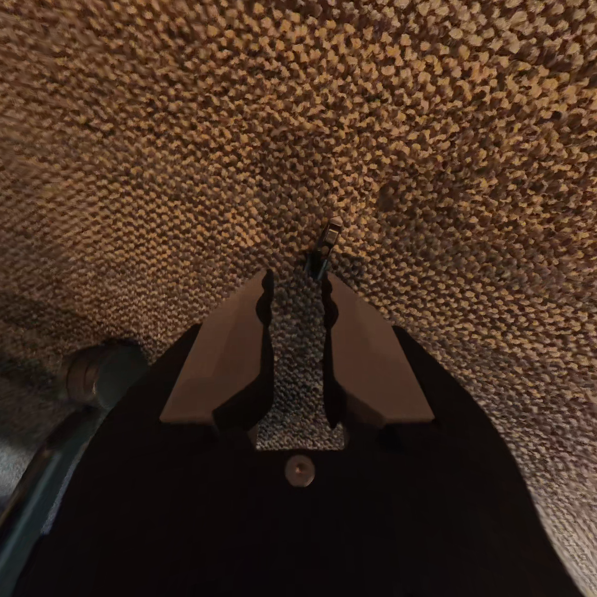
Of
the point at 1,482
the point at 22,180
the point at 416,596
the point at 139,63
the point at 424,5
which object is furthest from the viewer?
the point at 1,482

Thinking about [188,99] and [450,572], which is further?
[188,99]

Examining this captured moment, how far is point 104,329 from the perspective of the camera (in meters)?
0.195

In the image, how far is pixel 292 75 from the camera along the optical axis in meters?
0.116

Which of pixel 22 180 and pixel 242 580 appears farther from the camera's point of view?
pixel 22 180

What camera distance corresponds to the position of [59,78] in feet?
0.433

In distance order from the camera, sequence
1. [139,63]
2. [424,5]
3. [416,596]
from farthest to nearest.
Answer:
[139,63] > [424,5] > [416,596]

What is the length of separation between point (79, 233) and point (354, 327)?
7.41 inches

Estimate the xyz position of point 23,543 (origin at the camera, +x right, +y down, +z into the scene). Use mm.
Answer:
(-203, 181, 185)

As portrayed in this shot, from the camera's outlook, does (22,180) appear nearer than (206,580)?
No

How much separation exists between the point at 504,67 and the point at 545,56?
0.014 metres

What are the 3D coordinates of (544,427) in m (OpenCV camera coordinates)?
(0.161, 0.084, 0.164)

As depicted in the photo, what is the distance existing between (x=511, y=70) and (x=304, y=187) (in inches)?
3.79

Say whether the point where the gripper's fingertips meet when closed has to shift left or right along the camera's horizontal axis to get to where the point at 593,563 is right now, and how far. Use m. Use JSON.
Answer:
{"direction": "right", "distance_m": 0.240}

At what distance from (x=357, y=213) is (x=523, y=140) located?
7.6 centimetres

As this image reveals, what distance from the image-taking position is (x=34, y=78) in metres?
0.134

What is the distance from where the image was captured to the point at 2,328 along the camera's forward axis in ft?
0.688

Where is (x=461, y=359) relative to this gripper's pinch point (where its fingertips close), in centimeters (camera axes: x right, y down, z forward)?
(10.2, 5.2, 0.3)

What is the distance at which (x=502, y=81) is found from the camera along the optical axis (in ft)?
0.344

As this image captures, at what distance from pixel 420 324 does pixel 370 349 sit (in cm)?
8.4

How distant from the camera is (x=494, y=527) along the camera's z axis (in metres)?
0.043

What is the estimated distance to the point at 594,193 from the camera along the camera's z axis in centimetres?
11.4

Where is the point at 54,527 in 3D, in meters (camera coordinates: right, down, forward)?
(-0.044, 0.041, 0.045)

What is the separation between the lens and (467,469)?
0.177 feet

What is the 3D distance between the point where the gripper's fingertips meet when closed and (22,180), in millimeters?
183

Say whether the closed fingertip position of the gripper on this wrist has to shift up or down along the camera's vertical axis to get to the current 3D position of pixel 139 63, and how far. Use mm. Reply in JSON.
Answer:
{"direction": "up", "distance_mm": 103}

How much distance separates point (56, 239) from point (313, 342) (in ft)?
0.616
